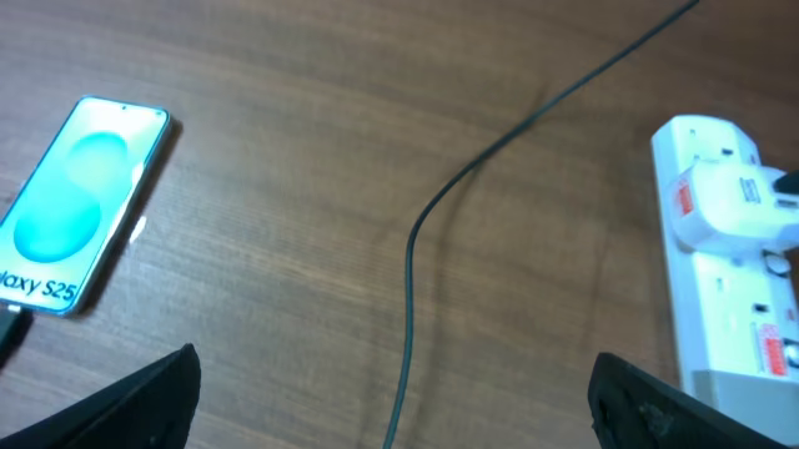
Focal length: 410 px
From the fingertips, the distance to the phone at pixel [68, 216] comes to 0.253 metres.
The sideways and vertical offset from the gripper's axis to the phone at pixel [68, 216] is 0.201 metres left and 0.027 metres down.
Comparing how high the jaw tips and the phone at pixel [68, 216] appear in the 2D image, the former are lower.
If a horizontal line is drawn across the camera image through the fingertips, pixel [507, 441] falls below it.
